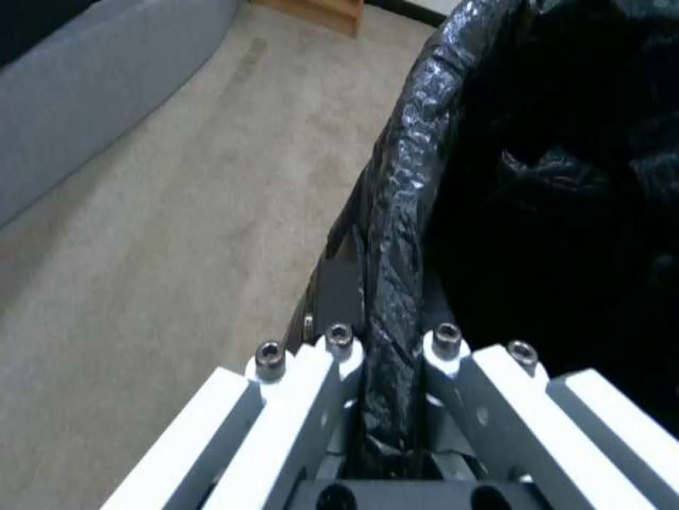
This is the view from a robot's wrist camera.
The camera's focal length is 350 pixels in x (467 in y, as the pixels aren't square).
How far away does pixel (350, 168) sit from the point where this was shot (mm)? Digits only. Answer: 838
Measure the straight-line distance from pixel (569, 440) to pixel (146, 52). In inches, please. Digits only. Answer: 34.3
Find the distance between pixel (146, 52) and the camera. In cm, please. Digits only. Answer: 72.3
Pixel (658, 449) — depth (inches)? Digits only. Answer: 2.5
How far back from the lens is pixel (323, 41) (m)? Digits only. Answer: 1.190
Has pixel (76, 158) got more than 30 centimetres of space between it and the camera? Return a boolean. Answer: True
